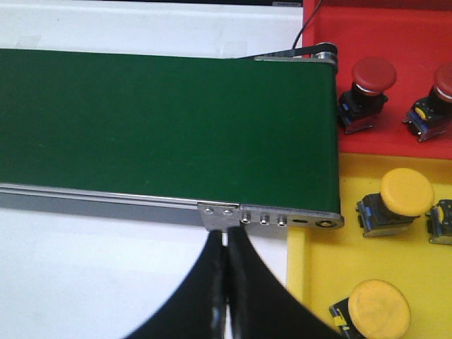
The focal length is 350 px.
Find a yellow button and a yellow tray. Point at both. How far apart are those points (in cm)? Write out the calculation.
Yellow button: pixel (407, 193), depth ≈ 26.0 cm
Yellow tray: pixel (328, 263), depth ≈ 31.4 cm
Difference in the image plane ≈ 7.9 cm
Depth difference = 31.4 - 26.0 = 5.4 cm
Straight-line distance = sqrt(difference in the image plane^2 + depth difference^2) = sqrt(7.9^2 + 5.4^2) = 9.6 cm
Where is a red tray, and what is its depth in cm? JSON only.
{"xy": [410, 33], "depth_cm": 43.8}
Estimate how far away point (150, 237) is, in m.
0.339
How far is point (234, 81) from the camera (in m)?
0.330
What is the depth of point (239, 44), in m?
0.448
